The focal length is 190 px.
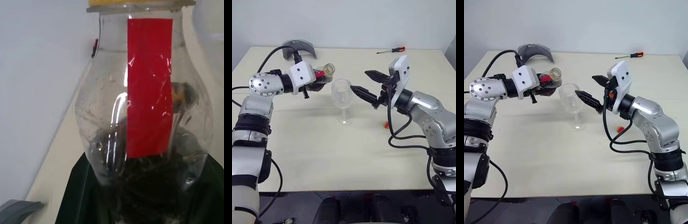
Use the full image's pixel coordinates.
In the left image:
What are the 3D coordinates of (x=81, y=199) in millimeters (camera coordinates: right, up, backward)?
(-10, -28, -59)

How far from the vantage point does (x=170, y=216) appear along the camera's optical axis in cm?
6.4

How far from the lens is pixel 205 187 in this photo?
0.06 metres

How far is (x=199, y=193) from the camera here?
65 millimetres

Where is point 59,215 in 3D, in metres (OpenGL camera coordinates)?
(-0.017, -0.034, -0.060)

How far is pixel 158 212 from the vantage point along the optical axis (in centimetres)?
6.3

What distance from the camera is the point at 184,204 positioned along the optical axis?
0.06m

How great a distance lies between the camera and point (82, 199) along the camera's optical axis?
0.192 feet

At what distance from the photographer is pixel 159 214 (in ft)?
0.21

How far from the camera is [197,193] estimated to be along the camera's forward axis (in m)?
0.07

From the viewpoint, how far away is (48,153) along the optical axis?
1.889 ft

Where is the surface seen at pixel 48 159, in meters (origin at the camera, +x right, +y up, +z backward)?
(-0.186, -0.140, -0.552)
